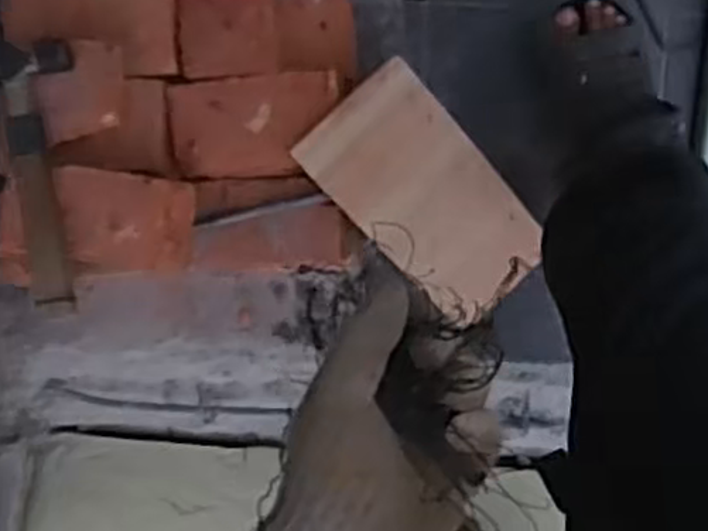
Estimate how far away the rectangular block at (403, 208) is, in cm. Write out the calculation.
Opposite edges: (340, 102), (509, 294)
Actual span ~ 30.4 cm
Span in pixels = sqrt((509 - 340)**2 + (294 - 102)**2) = 256 px
Focal length ~ 980 px
Distance from the camera = focal length * actual span / span in pixels = 980 * 30.4 / 256 = 116.4 cm
